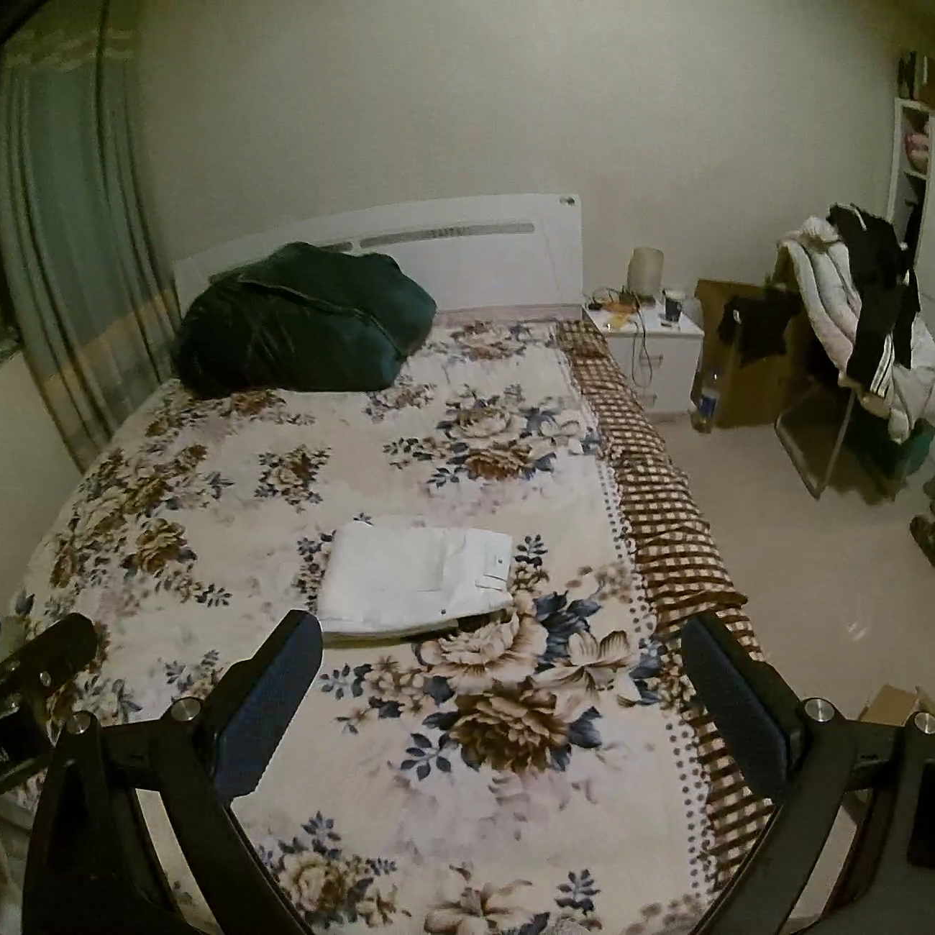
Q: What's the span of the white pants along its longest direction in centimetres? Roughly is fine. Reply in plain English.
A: Taking its longest dimension, the white pants measures about 30cm.
